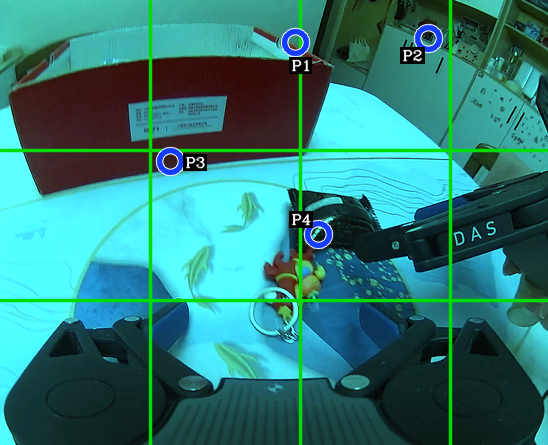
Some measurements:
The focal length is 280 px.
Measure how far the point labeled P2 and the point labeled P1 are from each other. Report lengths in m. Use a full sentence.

The point labeled P1 lies at a distance from the point labeled P2 of about 1.668 metres.

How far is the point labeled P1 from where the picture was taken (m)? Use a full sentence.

Seen from the camera, the point labeled P1 lies at a depth of 1.081 metres.

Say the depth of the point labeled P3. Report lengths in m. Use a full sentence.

The distance from the camera to the point labeled P3 comes out to 0.235 metres.

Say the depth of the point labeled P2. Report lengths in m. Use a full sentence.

Judging by eye, the point labeled P2 is 1.773 metres from the camera.

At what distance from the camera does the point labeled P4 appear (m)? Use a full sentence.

The z-distance from the camera to the point labeled P4 is 0.195 metres.

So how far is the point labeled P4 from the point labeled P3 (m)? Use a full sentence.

The distance from the point labeled P4 to the point labeled P3 is 0.146 metres.

